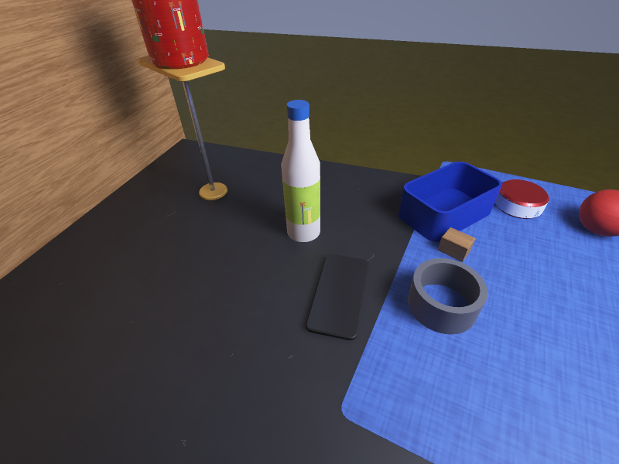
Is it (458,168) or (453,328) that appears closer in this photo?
(453,328)

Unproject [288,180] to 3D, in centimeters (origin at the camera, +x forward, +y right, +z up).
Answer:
(52.0, -3.1, 7.8)

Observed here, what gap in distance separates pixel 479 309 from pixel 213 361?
34.5cm

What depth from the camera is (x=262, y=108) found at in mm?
2788

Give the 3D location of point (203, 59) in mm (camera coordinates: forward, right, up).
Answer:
(524, -162, 264)

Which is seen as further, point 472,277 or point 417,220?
point 417,220

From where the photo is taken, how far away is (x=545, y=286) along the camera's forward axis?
515mm

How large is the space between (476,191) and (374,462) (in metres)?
0.510

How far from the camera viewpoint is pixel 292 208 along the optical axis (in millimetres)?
554

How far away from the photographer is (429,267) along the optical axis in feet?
1.607

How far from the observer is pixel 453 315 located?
430 millimetres

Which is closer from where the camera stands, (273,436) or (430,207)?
(273,436)

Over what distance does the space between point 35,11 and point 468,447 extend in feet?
2.708

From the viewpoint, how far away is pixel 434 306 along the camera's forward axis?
435mm

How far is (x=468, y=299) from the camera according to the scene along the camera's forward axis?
0.491m

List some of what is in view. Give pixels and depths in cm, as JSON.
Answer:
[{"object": "bottle", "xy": [301, 176], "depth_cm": 50.9}, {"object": "bin", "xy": [447, 196], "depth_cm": 68.0}, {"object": "can", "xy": [521, 199], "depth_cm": 61.7}]

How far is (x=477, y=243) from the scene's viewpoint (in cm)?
58.6

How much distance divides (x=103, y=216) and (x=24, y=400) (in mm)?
350
